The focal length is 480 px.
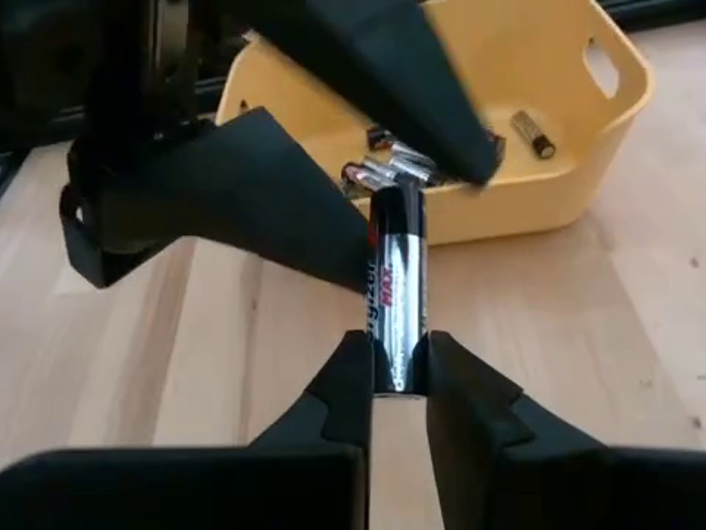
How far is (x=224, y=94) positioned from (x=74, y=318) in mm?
161

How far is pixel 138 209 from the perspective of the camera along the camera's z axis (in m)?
0.119

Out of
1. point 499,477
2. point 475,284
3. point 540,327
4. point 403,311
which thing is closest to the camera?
point 499,477

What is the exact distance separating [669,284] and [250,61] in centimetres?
26.1

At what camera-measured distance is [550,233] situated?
0.257 meters

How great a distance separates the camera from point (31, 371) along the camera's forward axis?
265 mm

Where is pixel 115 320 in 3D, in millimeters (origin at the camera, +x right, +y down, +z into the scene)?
(-140, 33, 278)

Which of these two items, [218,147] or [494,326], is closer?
[218,147]

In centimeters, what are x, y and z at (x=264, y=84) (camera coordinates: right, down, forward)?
(-5.6, -11.3, 29.8)

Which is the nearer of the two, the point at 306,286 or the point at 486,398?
the point at 486,398

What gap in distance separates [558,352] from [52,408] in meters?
0.256

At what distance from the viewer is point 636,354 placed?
8.13 inches

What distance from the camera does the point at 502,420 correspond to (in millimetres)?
65

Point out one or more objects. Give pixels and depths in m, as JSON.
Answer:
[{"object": "silvery-black battery", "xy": [396, 280], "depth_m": 0.103}]

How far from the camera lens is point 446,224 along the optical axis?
0.795 feet

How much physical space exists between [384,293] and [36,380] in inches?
9.75

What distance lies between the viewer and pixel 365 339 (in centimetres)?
9.9

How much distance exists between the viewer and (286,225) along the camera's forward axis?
120 millimetres
